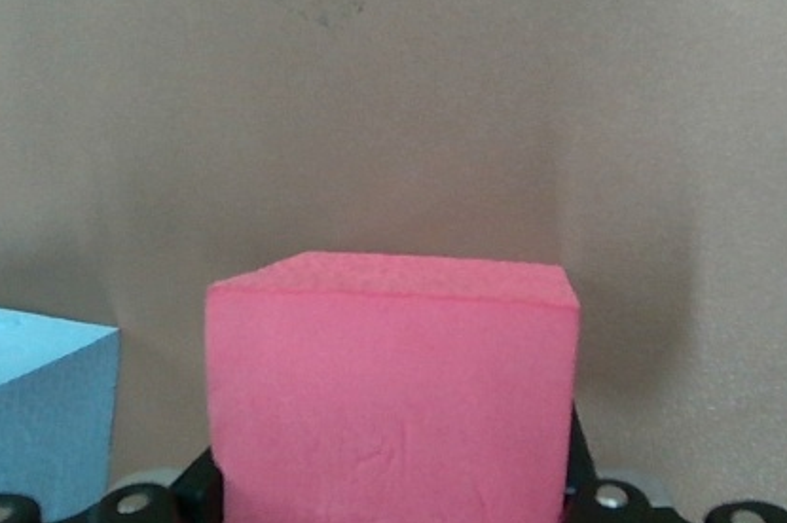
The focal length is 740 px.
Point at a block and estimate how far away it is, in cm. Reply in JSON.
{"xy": [393, 389], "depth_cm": 11.4}
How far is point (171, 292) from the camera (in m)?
0.19
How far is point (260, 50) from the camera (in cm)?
18.0
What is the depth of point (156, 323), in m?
0.19
